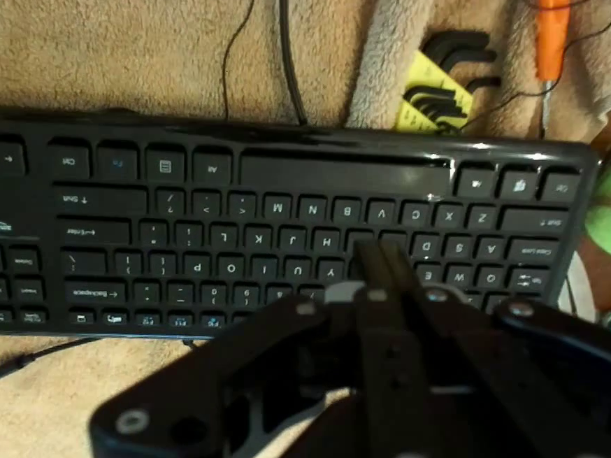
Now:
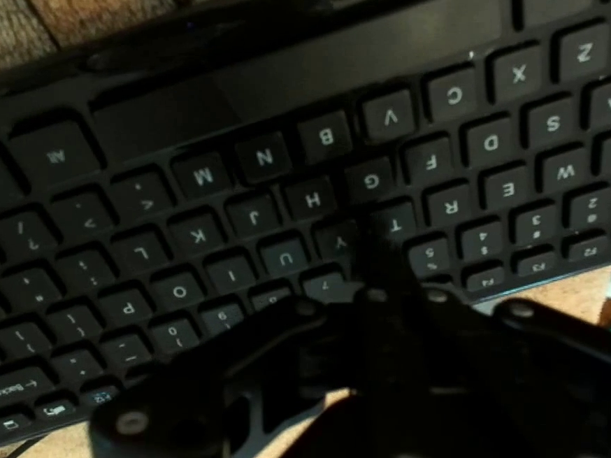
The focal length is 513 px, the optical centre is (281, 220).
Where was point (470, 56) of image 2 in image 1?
[429, 199]
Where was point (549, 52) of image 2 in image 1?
[465, 211]
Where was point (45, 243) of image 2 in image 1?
[176, 211]
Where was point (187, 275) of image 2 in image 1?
[240, 259]
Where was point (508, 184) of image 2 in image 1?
[428, 273]
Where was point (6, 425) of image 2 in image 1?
[78, 318]
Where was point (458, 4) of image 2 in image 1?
[429, 173]
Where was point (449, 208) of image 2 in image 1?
hidden
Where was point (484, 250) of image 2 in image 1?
hidden
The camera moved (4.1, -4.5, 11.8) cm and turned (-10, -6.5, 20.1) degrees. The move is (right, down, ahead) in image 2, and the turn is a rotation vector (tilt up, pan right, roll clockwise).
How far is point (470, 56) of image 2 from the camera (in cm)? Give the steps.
Match in image 1: (429, 199)
Lens distortion: small
Corrected for the turn = (429, 199) rotated by (10, 6.5, -20.1) degrees = (465, 42)
Shift in y = 42 − 56 = -14 px
Pixels from centre = 42 − 220 = -178 px
Depth = (focal length × move down − pixels from centre × move ahead) ÷ shift = (513 × (-4.5) − (-178) × 11.8) ÷ (-14) = (-2308.5 − (-2100.4)) ÷ (-14) = -208.1 ÷ (-14) = 14.9 cm
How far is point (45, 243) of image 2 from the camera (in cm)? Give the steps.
Match in image 1: (176, 211)
Lens distortion: small
Corrected for the turn = (176, 211) rotated by (10, 6.5, -20.1) degrees = (221, 150)
Shift in x = 221 − 45 = 176 px
Pixels from centre = 221 − 281 = -60 px
Depth = (focal length × move right − pixels from centre × move ahead) ÷ shift = (513 × 4.1 − (-60) × 11.8) ÷ 176 = (2103.3 − (-708)) ÷ 176 = 2811.3 ÷ 176 = 16.0 cm
